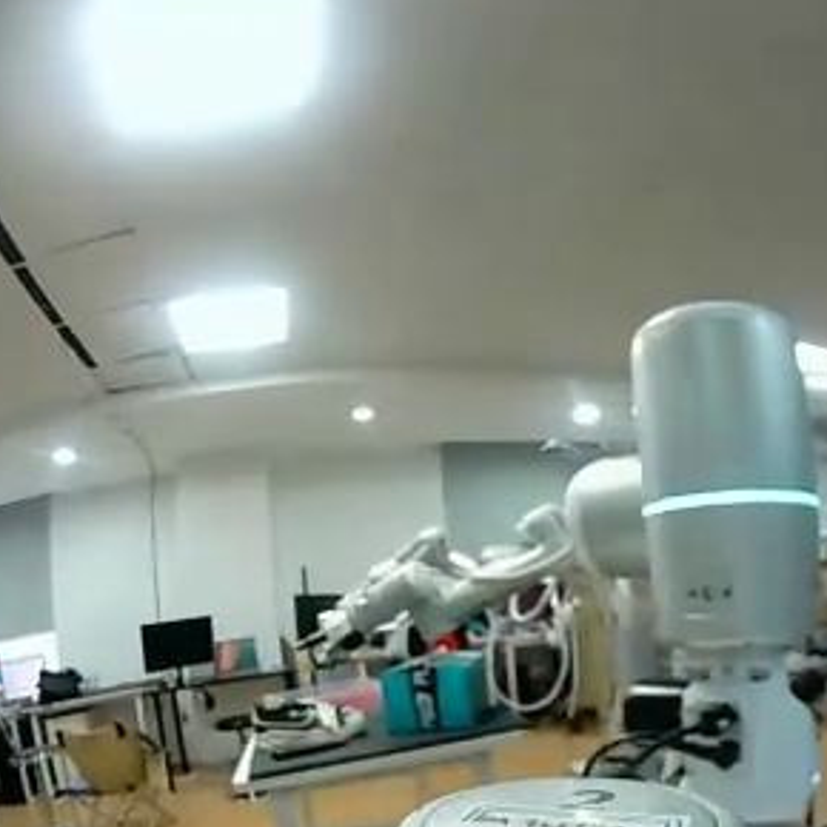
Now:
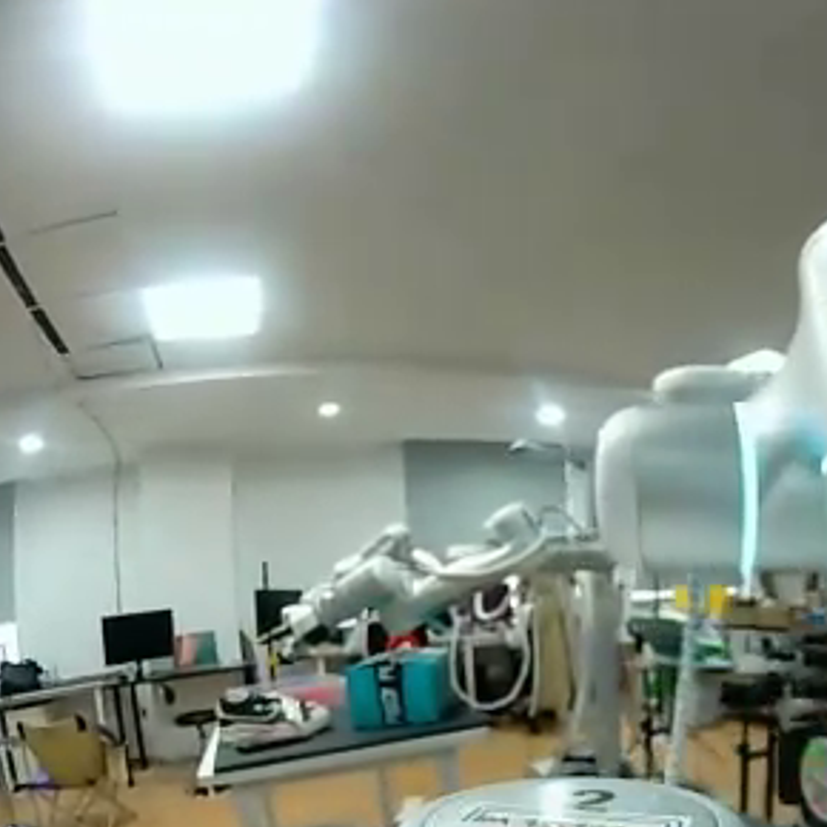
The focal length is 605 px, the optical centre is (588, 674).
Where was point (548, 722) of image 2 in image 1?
[590, 722]
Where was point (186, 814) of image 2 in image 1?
[226, 818]
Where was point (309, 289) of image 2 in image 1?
[335, 297]
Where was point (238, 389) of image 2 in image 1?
[270, 397]
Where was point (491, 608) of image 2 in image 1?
[527, 610]
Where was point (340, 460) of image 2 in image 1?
[377, 464]
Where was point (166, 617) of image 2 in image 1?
[206, 624]
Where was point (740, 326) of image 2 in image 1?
hidden
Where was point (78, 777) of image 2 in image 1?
[118, 783]
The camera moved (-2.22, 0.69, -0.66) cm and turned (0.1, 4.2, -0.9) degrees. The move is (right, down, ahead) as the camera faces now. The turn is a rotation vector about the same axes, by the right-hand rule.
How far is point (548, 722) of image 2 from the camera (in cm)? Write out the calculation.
Same point in image 1: (590, 722)
Lens distortion: small
Without the rotation = (590, 722) rotated by (-0.1, -4.2, 0.9) degrees = (545, 723)
Shift in x = 545 − 548 = -3 px, too small to triangulate
Estimated depth ≈ 457.0 cm
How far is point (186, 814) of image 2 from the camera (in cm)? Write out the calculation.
Same point in image 1: (226, 818)
Lens distortion: too large to triangulate
Estimated depth ≈ 283.1 cm
